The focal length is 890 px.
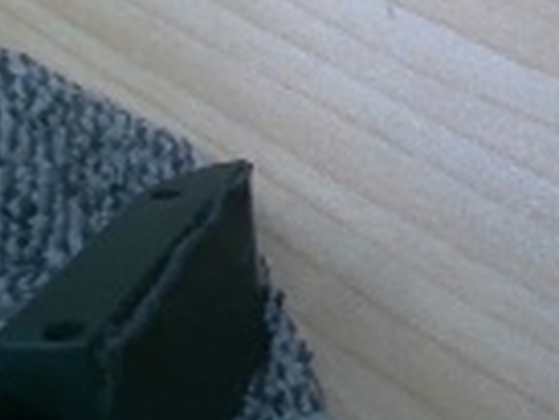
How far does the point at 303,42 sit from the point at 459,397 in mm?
56

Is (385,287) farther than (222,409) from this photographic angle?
Yes

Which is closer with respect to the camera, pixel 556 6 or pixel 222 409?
pixel 222 409

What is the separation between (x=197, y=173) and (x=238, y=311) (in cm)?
1.6

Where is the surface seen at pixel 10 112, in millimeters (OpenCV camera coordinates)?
(-31, -12, 117)

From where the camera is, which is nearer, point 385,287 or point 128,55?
point 385,287

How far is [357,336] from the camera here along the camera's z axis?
109 millimetres

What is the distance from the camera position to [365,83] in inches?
4.89

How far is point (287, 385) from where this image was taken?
96mm

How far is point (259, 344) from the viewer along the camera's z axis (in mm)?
97

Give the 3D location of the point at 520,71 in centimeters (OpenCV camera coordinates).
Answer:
(3.4, -1.9, 12.0)

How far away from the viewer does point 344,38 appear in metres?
0.128

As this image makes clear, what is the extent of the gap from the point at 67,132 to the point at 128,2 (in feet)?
0.108

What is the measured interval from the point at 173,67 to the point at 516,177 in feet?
0.170

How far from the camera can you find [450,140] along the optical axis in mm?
118

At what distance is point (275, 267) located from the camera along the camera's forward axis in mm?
115

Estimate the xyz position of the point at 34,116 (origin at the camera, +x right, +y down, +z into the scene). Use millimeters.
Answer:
(-29, -12, 116)

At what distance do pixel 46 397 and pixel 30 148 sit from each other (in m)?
0.050

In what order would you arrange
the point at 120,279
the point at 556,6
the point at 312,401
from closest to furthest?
the point at 120,279, the point at 312,401, the point at 556,6

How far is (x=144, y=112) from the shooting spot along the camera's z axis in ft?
0.418

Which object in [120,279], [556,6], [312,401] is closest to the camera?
[120,279]

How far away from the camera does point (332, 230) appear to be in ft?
0.378
